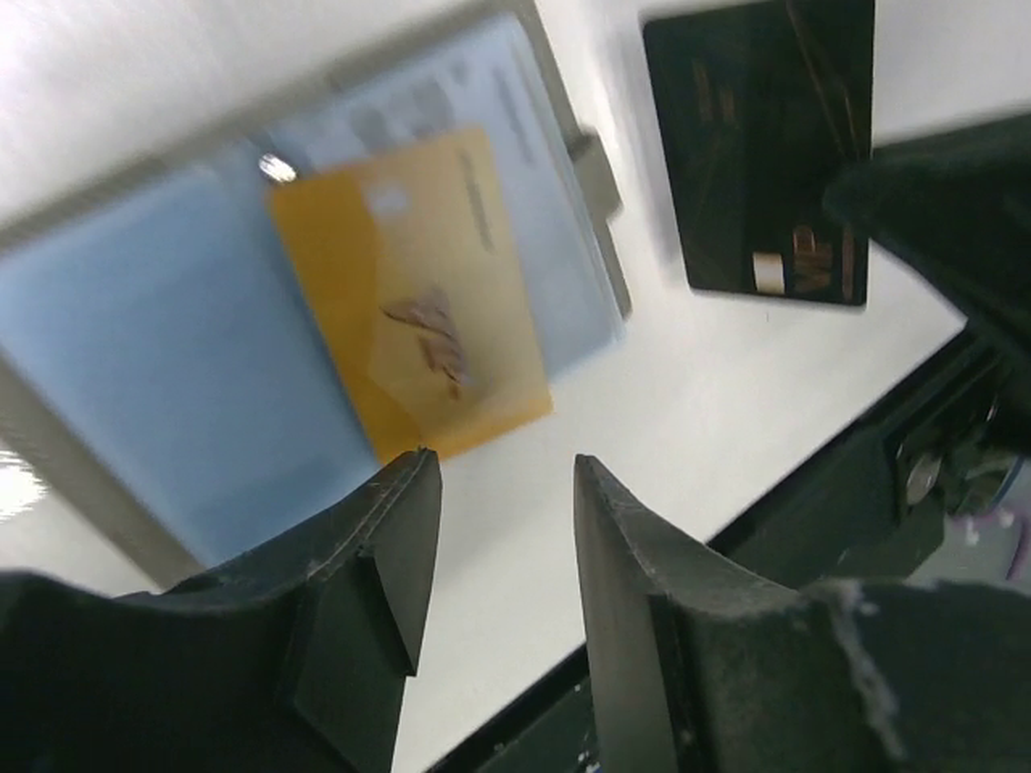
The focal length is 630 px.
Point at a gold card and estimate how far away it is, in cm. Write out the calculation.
Position in the image: (398, 242)
Opposite edges: (374, 158), (464, 449)
Apparent size = √((464 - 374)² + (449 - 158)²) = 305 px
Physical size ≈ 8.2 cm
Depth = focal length × physical size / apparent size = 630 × 8.2 / 305 = 16.9 cm
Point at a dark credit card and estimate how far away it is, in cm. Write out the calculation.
Position in the image: (761, 84)
Opposite edges: (666, 152), (869, 152)
Apparent size = 869 - 666 = 203 px
Physical size ≈ 5.2 cm
Depth = focal length × physical size / apparent size = 630 × 5.2 / 203 = 16.1 cm
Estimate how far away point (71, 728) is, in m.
0.04
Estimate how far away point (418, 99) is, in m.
0.15
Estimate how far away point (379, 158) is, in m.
0.15
